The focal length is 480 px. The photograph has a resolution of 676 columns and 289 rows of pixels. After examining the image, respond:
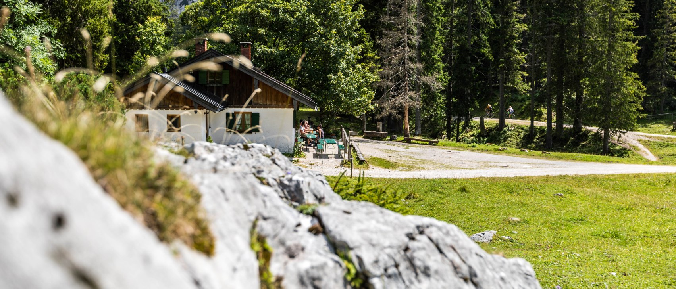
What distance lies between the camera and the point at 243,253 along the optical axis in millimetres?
4297

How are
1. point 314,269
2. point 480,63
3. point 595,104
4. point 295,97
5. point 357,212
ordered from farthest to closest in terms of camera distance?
point 480,63 → point 595,104 → point 295,97 → point 357,212 → point 314,269

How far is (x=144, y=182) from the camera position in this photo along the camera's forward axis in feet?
11.9

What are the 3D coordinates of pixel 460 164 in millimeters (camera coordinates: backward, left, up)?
(-30109, -7662, -1244)

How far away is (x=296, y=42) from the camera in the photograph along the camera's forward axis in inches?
1428

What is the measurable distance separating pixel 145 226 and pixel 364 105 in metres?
35.9

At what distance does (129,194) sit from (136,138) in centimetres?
80

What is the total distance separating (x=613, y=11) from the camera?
43281 mm

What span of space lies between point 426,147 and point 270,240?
112 feet

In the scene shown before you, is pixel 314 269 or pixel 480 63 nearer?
pixel 314 269

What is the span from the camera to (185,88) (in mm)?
26391

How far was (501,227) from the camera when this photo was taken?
54.0 ft

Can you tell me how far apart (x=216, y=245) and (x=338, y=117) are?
54009mm

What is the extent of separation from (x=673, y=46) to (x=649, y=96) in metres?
7.35

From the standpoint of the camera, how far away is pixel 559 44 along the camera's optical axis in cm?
4797

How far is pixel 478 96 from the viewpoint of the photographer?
67562mm

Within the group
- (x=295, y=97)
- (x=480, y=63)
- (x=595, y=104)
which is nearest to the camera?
(x=295, y=97)

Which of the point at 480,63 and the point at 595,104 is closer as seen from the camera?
the point at 595,104

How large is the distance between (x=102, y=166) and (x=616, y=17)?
162 ft

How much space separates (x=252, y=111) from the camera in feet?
95.3

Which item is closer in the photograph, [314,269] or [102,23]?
[314,269]

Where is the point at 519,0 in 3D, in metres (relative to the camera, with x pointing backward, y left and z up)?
(-57.94, -21.87, 17.42)

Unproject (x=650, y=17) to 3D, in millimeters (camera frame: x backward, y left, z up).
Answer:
(-67125, -43644, 17746)
